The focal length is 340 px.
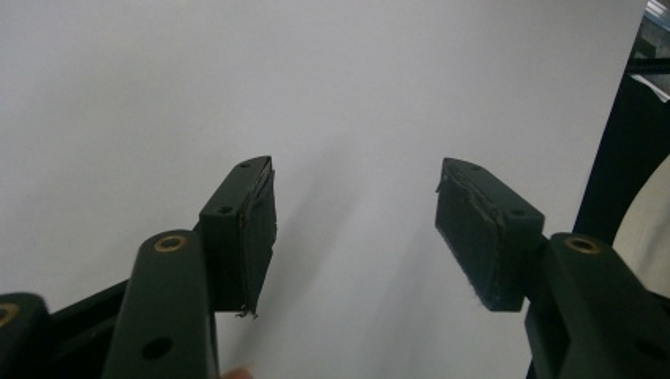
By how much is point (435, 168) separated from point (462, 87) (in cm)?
5.2

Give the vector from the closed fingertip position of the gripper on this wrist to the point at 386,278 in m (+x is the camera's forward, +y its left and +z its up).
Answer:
(0.041, -0.018, -0.043)

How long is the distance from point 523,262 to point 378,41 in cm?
14.3

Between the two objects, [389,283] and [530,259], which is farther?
[389,283]

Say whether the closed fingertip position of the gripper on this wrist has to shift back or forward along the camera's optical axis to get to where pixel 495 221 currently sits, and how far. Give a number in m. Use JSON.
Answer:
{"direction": "back", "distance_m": 0.029}

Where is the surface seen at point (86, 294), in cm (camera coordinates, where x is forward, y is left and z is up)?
(12.3, 9.0, -3.8)

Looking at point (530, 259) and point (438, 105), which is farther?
point (438, 105)

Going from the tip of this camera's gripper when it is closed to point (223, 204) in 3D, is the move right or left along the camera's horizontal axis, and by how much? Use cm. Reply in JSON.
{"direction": "left", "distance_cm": 3.1}

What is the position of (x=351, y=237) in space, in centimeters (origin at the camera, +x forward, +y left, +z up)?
(15.0, -0.7, -2.1)

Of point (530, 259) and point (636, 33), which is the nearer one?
point (530, 259)

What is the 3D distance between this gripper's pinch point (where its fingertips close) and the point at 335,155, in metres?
0.053

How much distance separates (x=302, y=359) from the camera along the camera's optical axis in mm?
133

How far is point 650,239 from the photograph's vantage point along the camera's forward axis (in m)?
0.261

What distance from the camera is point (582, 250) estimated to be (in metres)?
0.071

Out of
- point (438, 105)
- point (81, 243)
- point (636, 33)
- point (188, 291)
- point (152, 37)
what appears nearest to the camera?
point (188, 291)

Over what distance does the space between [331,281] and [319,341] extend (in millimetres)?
24

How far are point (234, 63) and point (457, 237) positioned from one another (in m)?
0.126

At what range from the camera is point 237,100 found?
156 millimetres

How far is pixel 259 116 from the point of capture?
0.512 ft

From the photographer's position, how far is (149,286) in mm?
61

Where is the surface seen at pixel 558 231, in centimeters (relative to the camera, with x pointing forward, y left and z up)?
(17.5, -11.5, -2.1)

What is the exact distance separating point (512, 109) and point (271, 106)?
13.3 cm

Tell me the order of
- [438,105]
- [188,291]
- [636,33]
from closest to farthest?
[188,291], [438,105], [636,33]

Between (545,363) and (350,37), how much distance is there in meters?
0.164

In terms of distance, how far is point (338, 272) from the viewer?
14.5 centimetres

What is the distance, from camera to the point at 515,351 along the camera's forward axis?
0.153m

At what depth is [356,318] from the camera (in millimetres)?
141
